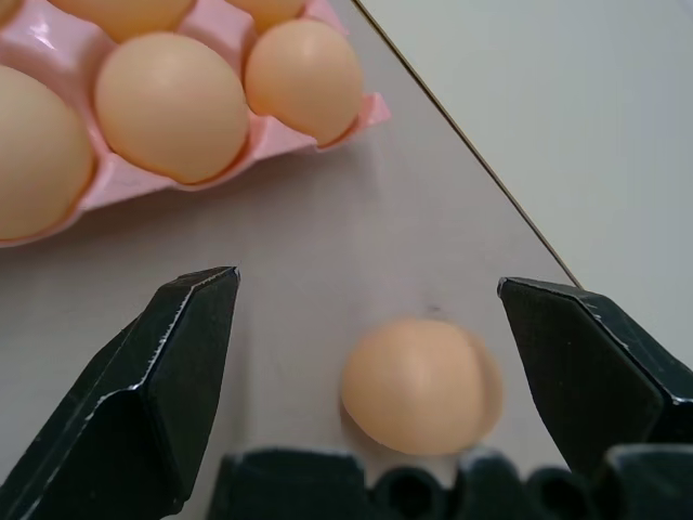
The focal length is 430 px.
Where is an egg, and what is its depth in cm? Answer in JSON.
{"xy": [304, 76], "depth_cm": 13.5}
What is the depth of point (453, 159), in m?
0.202
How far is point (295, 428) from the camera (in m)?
0.124
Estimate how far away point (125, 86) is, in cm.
11.0
